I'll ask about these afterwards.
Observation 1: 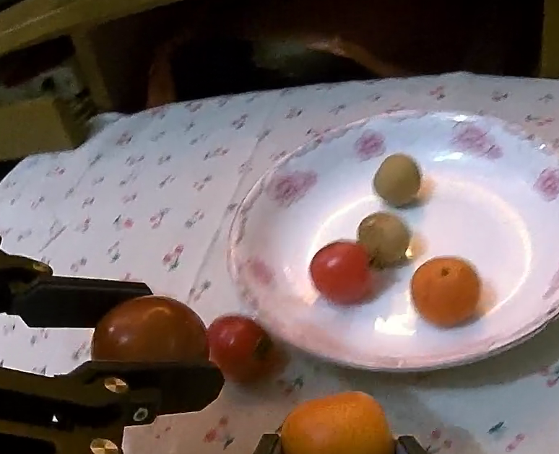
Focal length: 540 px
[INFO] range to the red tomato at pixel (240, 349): 9.1 inches.
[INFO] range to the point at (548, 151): 10.2 inches.
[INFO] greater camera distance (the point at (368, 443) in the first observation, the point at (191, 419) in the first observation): The point at (191, 419) in the first observation.
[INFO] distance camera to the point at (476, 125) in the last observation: 11.6 inches.
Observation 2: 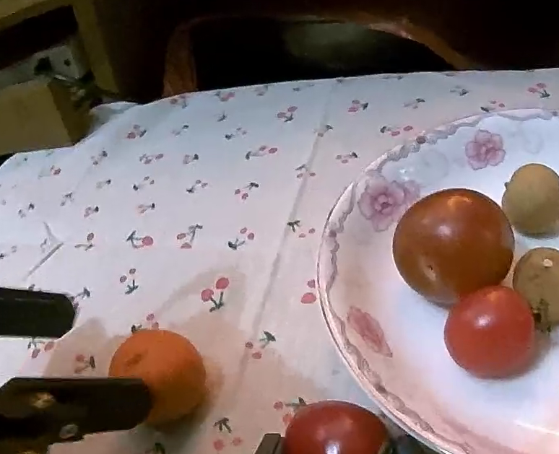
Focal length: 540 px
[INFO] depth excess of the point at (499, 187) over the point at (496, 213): 2.1 inches.
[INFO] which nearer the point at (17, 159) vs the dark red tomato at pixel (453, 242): The dark red tomato at pixel (453, 242).
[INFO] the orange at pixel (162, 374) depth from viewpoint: 6.9 inches.
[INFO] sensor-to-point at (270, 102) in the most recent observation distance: 14.2 inches.
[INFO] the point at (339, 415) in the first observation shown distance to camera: 5.1 inches.
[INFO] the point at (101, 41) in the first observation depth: 19.0 inches.
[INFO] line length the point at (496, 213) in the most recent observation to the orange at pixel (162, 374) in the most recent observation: 5.0 inches.
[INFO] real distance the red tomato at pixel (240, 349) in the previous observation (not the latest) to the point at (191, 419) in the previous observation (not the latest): 1.7 inches.
